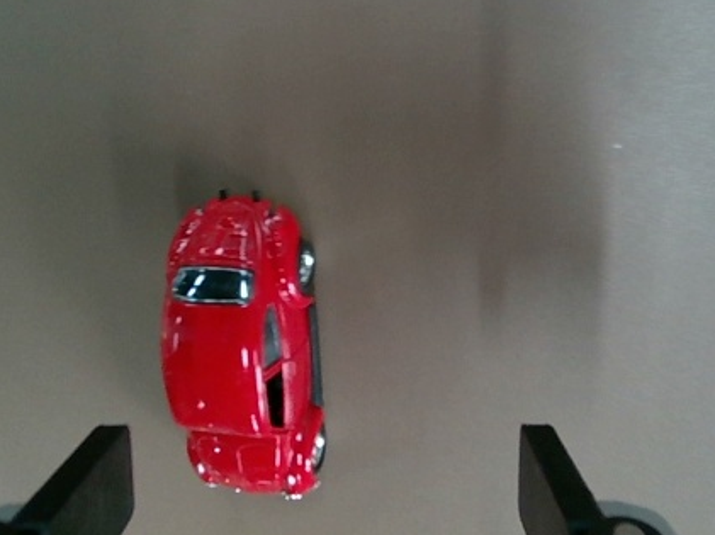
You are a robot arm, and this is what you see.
What's the minimum gripper opening that fits around the toy at pixel (x=242, y=347)? Tell me briefly. Answer: The width across the toy at pixel (x=242, y=347) works out to 0.051 m.
Give the true size of the toy at pixel (x=242, y=347) along its longest axis. Tell me briefly. Answer: The real-world length of the toy at pixel (x=242, y=347) comes to approximately 0.100 m.
Report the depth value at the toy at pixel (x=242, y=347). Tell me briefly. Answer: In camera coordinates, the toy at pixel (x=242, y=347) has a depth of 0.194 m.
